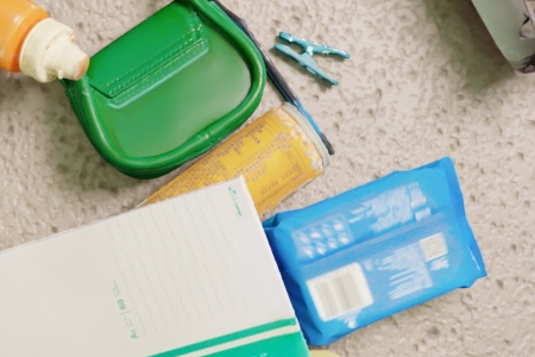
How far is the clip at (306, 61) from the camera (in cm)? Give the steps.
Edge pixels: (280, 31), (345, 59)
Real span ≈ 5.1 cm
Span in pixels = sqrt((345 - 280)^2 + (59 - 31)^2) = 71 px
Focal length ≈ 1090 px
Distance from the camera = focal length * real span / span in pixels = 1090 * 5.1 / 71 = 78.3 cm
